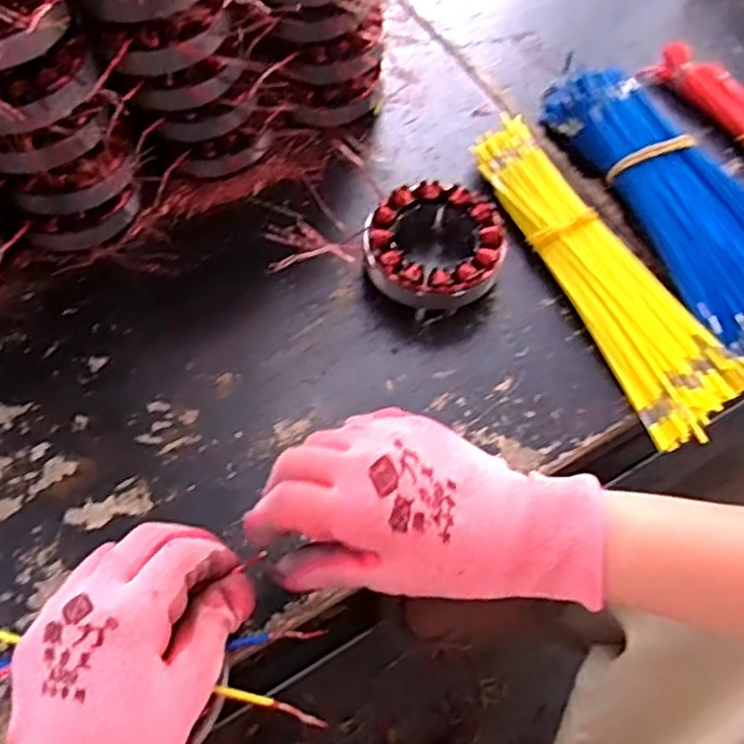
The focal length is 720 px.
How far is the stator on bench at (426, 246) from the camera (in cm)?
46.7
